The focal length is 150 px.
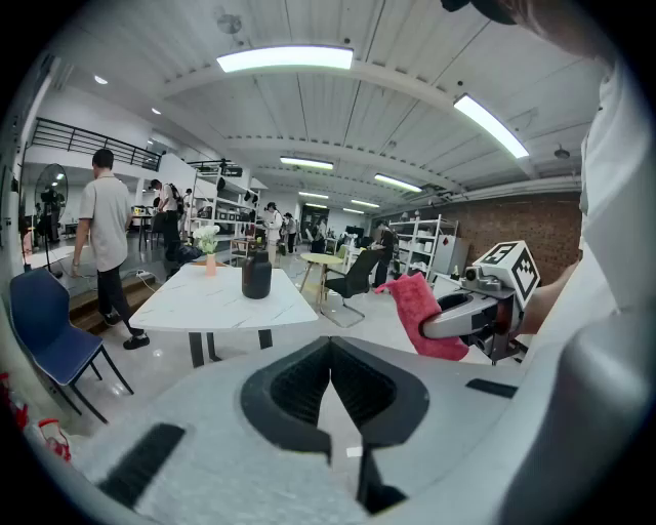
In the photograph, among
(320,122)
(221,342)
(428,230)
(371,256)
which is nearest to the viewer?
(221,342)

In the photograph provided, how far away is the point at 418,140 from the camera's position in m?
2.024

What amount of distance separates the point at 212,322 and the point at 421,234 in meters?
4.699

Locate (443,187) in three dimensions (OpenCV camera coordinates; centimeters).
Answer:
(285.0, -182.0, 308.8)

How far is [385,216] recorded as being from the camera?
5547 mm

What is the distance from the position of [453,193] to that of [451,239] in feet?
4.691

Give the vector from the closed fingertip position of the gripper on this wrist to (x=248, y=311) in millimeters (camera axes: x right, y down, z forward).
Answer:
(-324, 148, 452)

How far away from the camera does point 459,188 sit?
3006 mm

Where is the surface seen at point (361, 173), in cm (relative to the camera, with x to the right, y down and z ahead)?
(94.2, -245.3, 397.8)

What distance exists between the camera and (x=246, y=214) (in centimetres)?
395.7

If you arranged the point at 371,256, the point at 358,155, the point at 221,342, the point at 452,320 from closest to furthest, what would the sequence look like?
1. the point at 452,320
2. the point at 221,342
3. the point at 371,256
4. the point at 358,155

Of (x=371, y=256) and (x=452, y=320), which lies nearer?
(x=452, y=320)

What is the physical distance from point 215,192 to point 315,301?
105.53 inches

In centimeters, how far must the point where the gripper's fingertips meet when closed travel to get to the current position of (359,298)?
275.8

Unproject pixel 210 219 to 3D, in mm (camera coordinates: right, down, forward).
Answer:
(-2221, -774, 2475)

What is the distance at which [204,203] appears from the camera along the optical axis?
8.368 ft

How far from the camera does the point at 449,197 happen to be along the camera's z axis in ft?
10.428

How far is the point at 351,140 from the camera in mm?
2570

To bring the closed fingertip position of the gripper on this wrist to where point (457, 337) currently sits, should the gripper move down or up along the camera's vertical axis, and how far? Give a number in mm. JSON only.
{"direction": "down", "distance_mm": 45}

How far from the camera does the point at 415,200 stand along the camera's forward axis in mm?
4290

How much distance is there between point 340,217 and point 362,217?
79.1 centimetres

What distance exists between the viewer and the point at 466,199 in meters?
2.749

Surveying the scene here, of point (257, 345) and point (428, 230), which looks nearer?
point (257, 345)

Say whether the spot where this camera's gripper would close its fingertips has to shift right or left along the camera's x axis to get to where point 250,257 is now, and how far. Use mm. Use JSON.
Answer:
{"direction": "left", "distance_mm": 331}

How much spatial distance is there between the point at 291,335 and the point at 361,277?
3.428 feet

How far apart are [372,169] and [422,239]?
2.415m

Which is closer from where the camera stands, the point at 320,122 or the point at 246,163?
the point at 320,122
